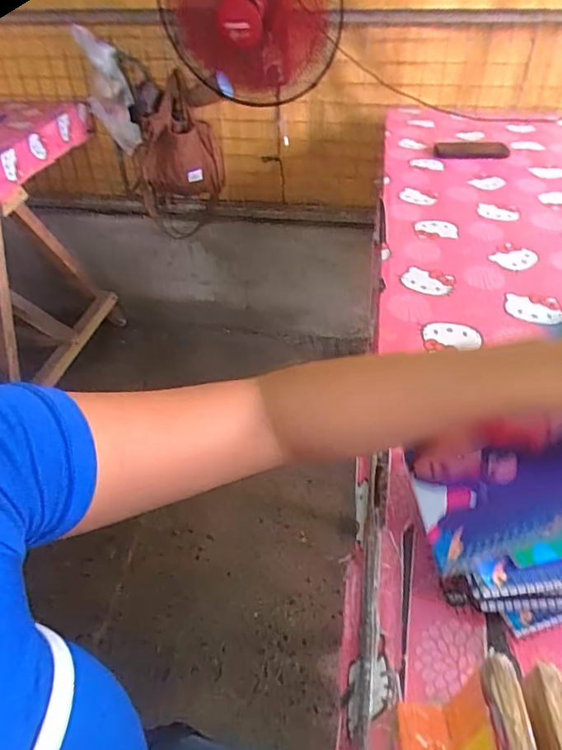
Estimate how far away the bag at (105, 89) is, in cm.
156.2
